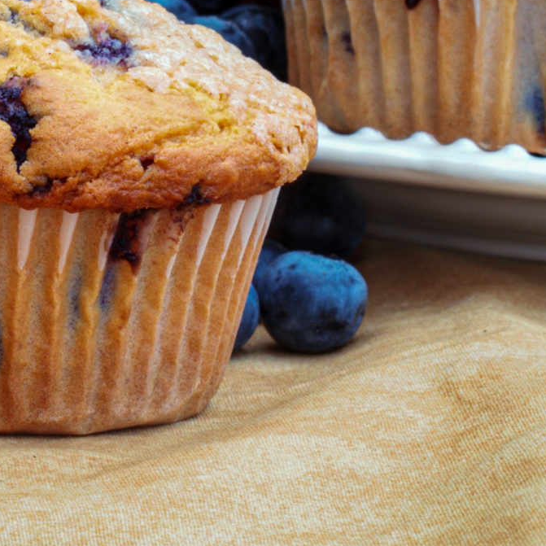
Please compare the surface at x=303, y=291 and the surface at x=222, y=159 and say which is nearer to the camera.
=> The surface at x=222, y=159.
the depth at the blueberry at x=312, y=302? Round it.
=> Roughly 22 centimeters.
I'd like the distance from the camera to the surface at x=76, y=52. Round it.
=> Roughly 20 centimeters.
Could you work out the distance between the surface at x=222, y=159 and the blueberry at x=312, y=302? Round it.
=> Roughly 4 centimeters.
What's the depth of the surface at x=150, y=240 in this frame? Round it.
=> Roughly 19 centimeters.
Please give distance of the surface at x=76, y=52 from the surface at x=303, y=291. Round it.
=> Roughly 5 centimeters.
